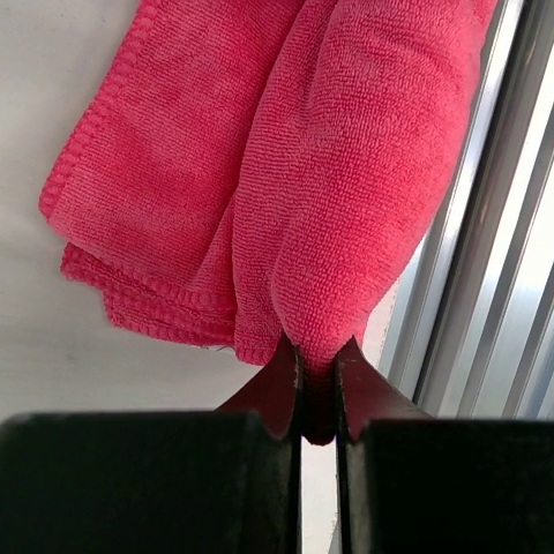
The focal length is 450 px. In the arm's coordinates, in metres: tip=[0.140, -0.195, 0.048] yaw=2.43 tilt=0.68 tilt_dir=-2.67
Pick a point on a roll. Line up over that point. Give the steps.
Roll: at (346, 173)
Going straight down, the gripper lands at: (292, 298)
Error right in the image ≈ 0.000 m
Error up in the image ≈ 0.052 m
Image right, in the arm's axes = (cos(yaw), sin(yaw)) = (cos(2.43), sin(2.43)) = (-0.757, 0.653)
Image up, in the arm's axes = (-sin(yaw), cos(yaw)) = (-0.653, -0.757)
Move = error right × image right + error up × image up = 0.000 × (-0.757, 0.653) + 0.052 × (-0.653, -0.757) = (-0.034, -0.039) m
Goal = tip + move = (0.140, -0.195) + (-0.034, -0.039) = (0.106, -0.234) m
Distance to move = √((-0.034)² + (-0.039)²) = 0.052 m
Lined up before moving (within 0.02 m)? 0.052 ≥ 0.02, so no
